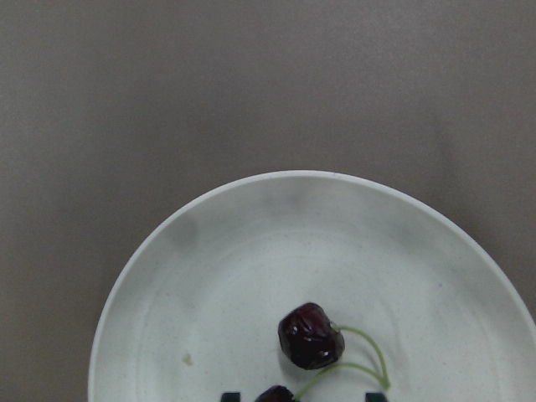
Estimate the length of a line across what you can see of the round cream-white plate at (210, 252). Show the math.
Actual size ≈ 17.8 cm
Edge pixels: (113, 286), (512, 286)
Size in the image = 512 − 113 = 399 px
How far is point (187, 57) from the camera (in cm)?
22.5
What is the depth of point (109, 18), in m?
0.239
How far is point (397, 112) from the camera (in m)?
0.198
